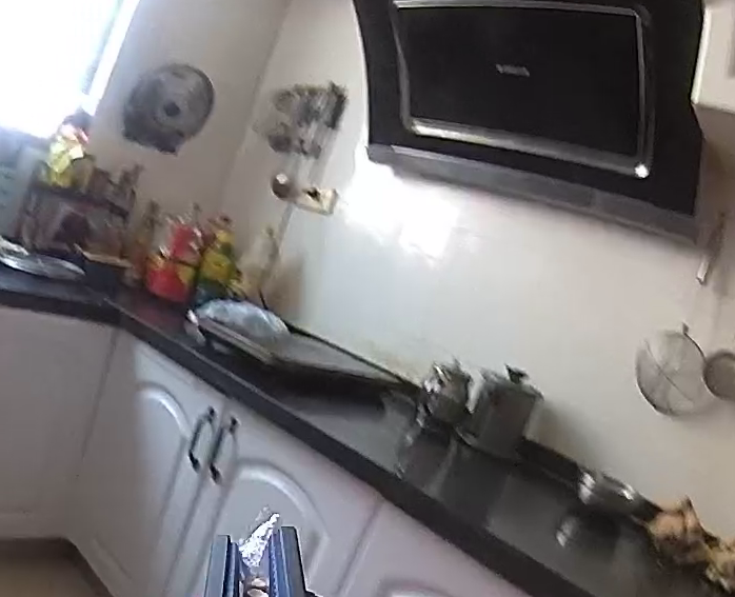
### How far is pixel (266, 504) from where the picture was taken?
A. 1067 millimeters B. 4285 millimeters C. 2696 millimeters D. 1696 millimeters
A

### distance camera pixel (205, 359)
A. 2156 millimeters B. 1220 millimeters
B

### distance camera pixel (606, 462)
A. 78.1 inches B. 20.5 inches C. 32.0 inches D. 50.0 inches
D

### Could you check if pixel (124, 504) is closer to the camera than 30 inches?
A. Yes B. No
B

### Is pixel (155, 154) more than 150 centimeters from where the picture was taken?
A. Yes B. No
A

